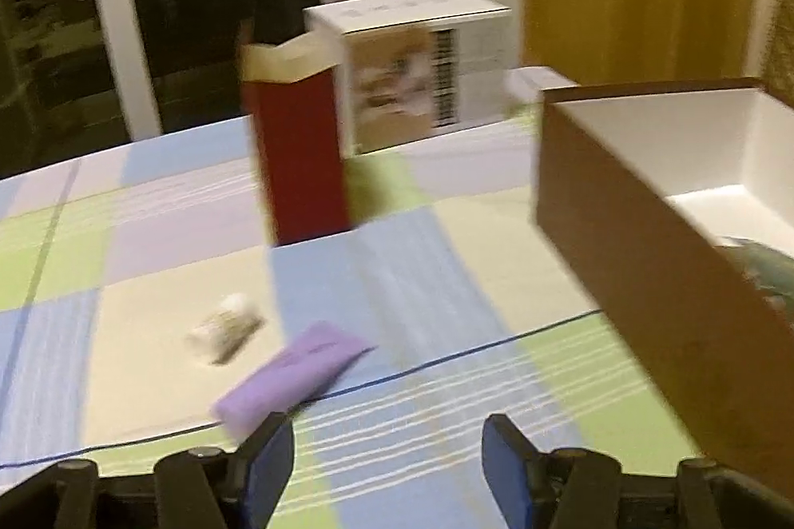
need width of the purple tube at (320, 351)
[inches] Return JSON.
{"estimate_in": 1.3}
